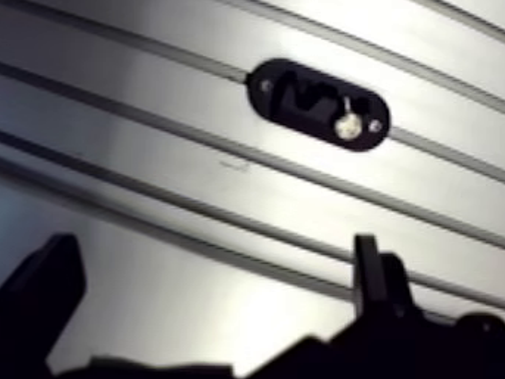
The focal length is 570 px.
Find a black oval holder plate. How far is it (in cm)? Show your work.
Location: (298, 96)
Endpoints: (246, 78), (387, 130)
Span in the image = sqrt((387 - 246)^2 + (130 - 78)^2) = 150 px
Actual span ≈ 10.5 cm
Distance from the camera = focal length * actual span / span in the image = 570 * 10.5 / 150 = 39.9 cm
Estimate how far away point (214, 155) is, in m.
0.401
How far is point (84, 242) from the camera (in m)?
0.395
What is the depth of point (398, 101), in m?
0.405
